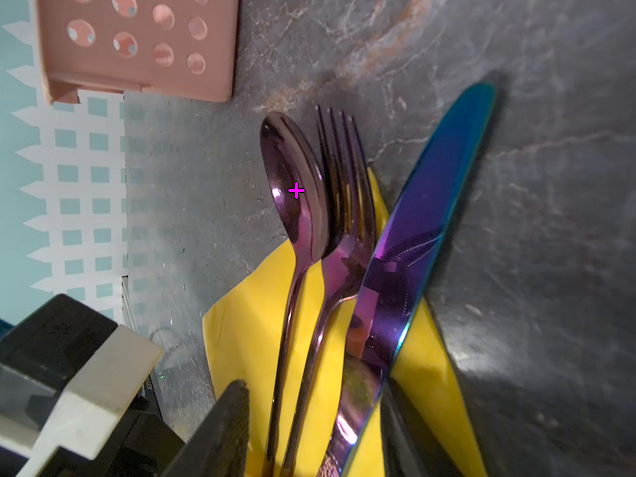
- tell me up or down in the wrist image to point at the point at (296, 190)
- Up, in the camera frame.
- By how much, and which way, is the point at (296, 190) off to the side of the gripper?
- About 0.2 in to the left, I think.
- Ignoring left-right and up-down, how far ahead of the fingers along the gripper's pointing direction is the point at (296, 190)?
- Something like 1.4 in.
